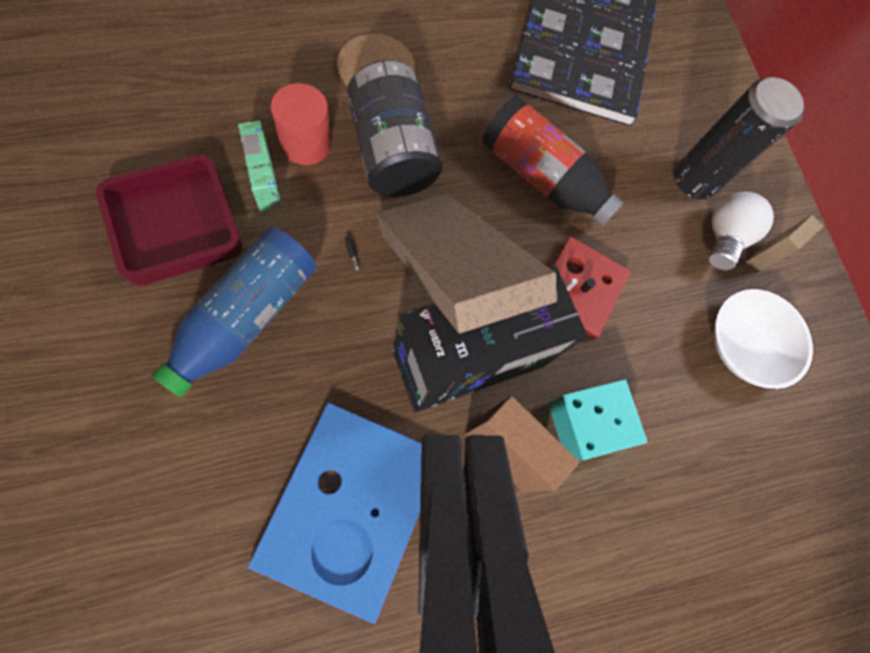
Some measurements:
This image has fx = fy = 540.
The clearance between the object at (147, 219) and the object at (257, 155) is 2.6 cm.
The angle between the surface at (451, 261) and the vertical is 46°.
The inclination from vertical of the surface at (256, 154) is 90°.
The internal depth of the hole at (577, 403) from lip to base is 1.5 cm.
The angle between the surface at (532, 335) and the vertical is 90°.
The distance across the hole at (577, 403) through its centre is 0.9 cm.
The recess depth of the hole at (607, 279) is 0.8 cm.
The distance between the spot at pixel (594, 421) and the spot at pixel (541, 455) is 9.1 cm.
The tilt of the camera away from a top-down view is 18°.
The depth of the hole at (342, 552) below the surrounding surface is 0.6 cm.
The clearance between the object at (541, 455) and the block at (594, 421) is 2.4 cm.
